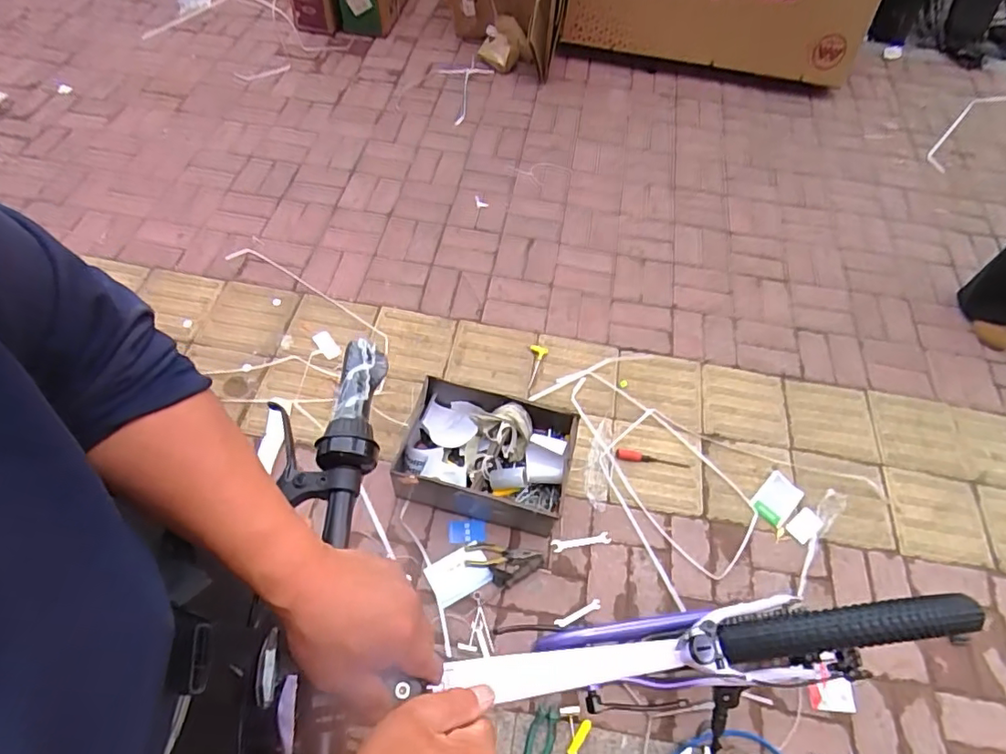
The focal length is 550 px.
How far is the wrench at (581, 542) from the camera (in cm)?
136.8
